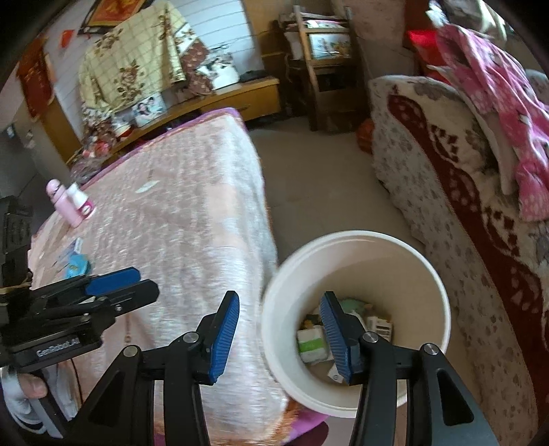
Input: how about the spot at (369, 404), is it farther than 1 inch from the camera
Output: Yes.
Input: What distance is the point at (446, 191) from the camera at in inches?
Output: 14.7 inches or so.
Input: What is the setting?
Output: It is a cluttered room inside a home.
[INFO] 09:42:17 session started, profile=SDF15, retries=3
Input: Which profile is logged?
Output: SDF15
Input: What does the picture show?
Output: Two black grippers reach into a lived-in room with a cloth-covered table, a round white tub holding a few items, and a seat draped in patterned fabric.
